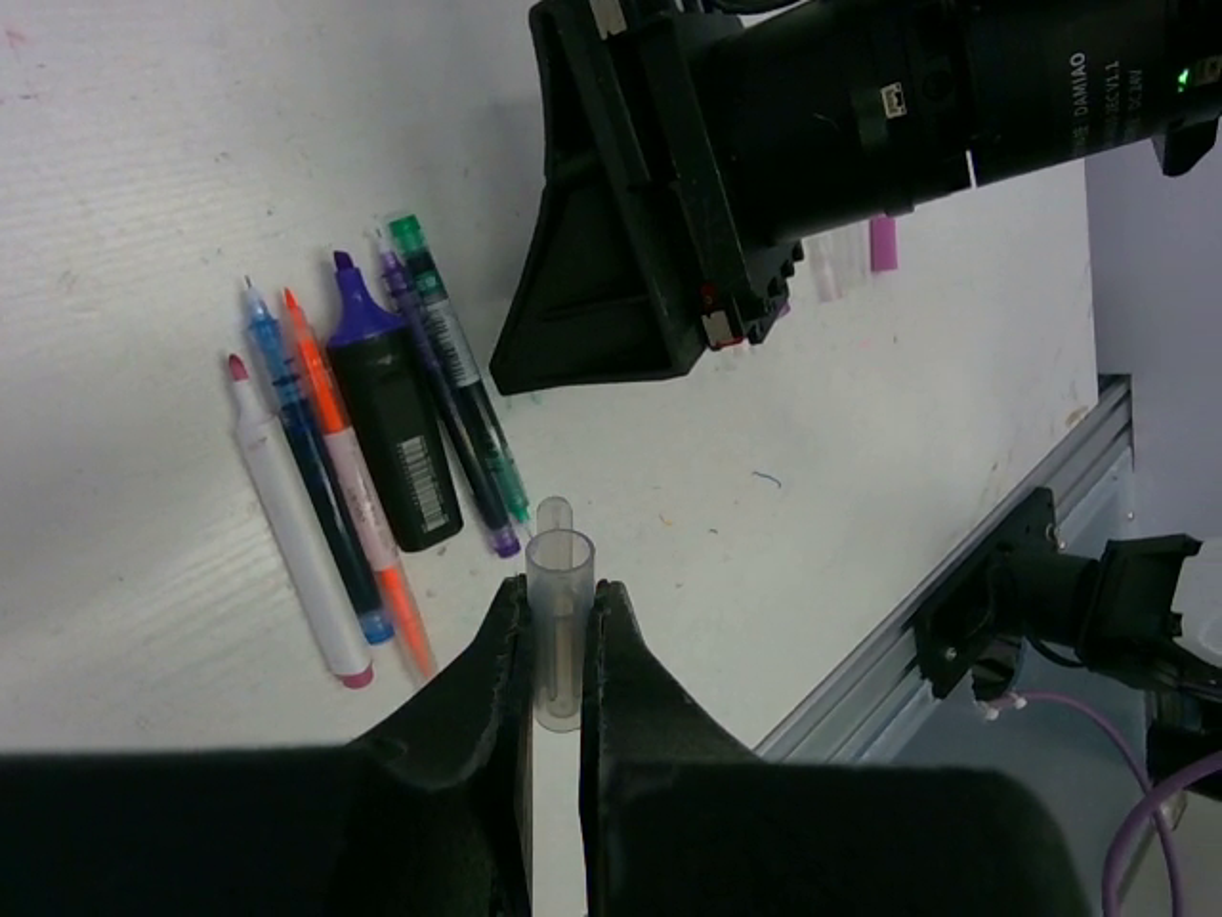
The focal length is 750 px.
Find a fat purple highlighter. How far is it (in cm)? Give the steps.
Location: (392, 411)
Endpoints: (335, 253), (439, 541)
Span in pixels = √((439 − 335)² + (541 − 253)²) = 306 px
Actual span ≈ 9.7 cm
Distance from the camera = focal length × actual span ÷ span in pixels = 750 × 9.7 ÷ 306 = 23.8 cm
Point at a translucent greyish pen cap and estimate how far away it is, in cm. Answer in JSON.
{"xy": [558, 648], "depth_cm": 10.4}
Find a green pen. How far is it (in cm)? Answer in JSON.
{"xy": [459, 373], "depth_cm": 25.5}
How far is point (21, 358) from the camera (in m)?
0.186
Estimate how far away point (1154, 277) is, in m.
0.635
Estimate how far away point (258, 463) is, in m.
0.219
